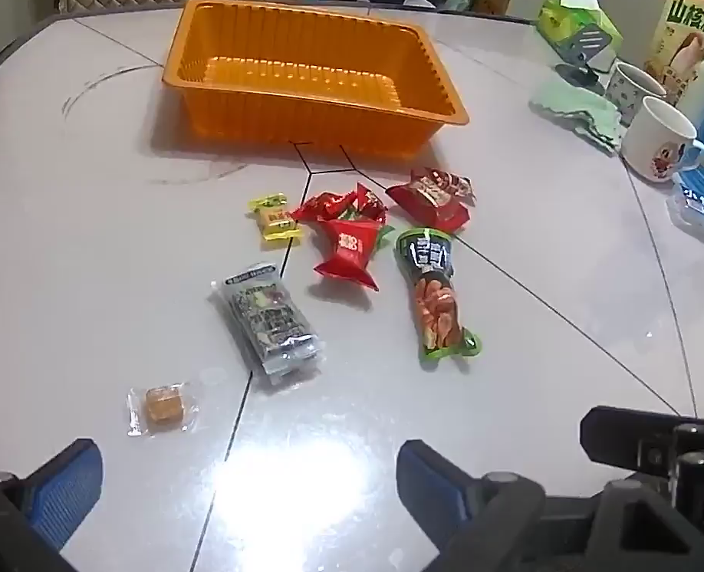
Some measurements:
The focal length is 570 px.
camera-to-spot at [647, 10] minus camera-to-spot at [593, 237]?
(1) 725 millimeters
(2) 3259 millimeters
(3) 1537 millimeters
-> (1)
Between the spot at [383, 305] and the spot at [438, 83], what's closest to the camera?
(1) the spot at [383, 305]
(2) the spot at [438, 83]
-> (1)
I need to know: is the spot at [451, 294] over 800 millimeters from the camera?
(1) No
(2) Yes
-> (1)
